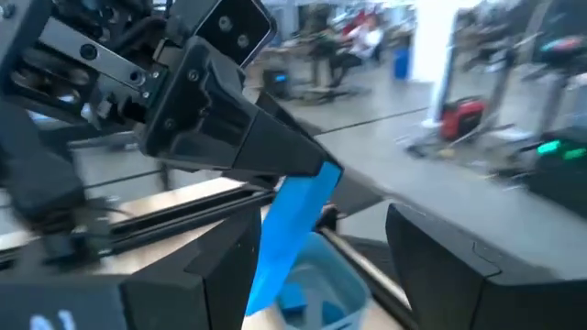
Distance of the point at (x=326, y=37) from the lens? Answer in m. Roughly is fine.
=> I'd say 4.51 m.
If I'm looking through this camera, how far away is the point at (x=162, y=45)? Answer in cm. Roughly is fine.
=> That's 14 cm.
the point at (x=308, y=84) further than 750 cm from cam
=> no
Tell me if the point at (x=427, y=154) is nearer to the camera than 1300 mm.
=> no
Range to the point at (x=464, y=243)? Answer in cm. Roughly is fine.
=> Approximately 7 cm.
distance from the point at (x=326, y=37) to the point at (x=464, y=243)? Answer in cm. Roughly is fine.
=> About 490 cm, straight-line.
